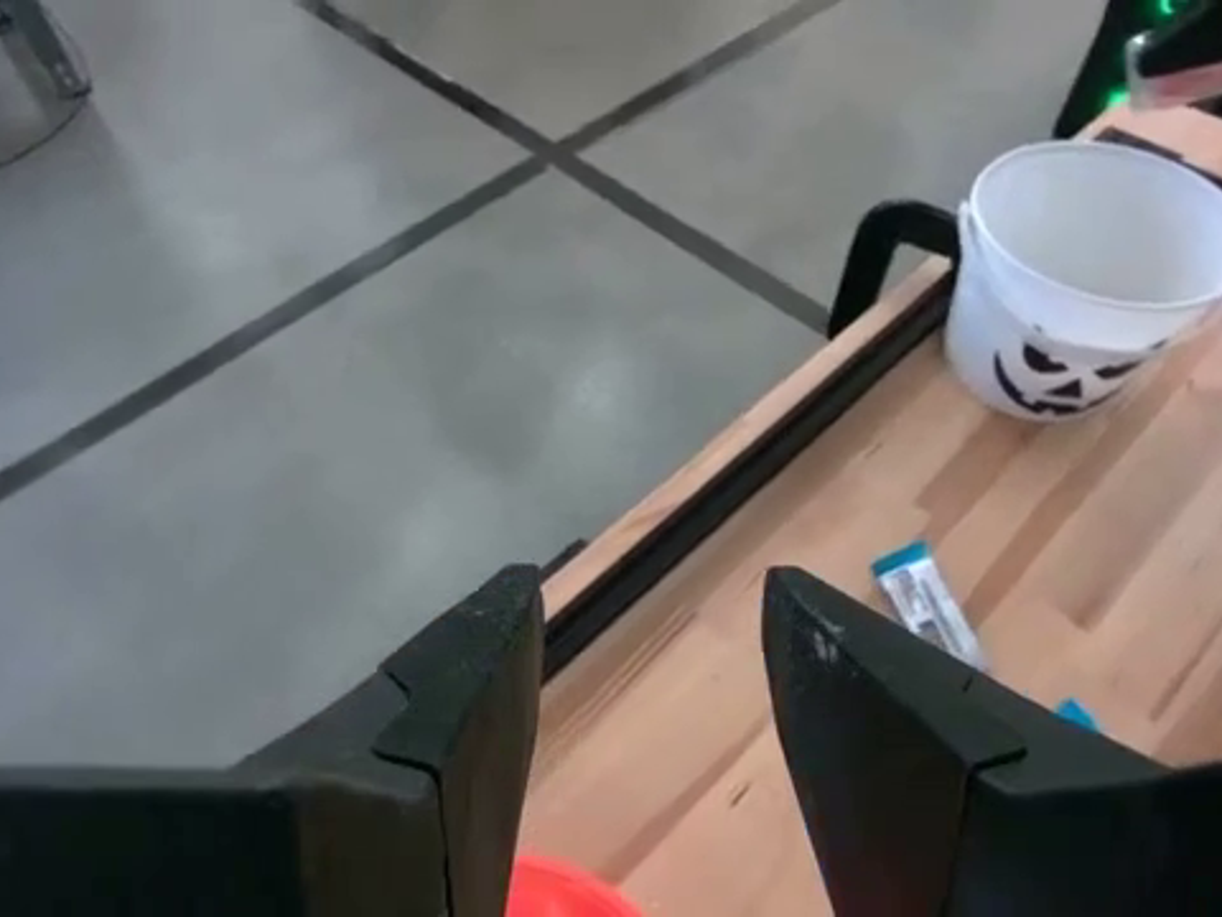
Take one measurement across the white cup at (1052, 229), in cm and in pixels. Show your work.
Real span ≈ 14.5 cm
Edges: (1001, 159), (1149, 360)
Span in pixels = √((1149 - 1001)² + (360 - 159)²) = 250 px
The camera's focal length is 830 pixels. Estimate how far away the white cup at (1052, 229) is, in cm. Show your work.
Depth = focal length · real span / span in pixels = 830 · 14.5 / 250 = 48.1 cm
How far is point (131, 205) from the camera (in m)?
2.130
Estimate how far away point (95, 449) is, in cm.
165.8
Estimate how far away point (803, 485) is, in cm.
50.2
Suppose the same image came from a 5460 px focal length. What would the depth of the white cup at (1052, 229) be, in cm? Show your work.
Depth = focal length · real span / span in pixels = 5460 · 14.5 / 250 = 316.7 cm
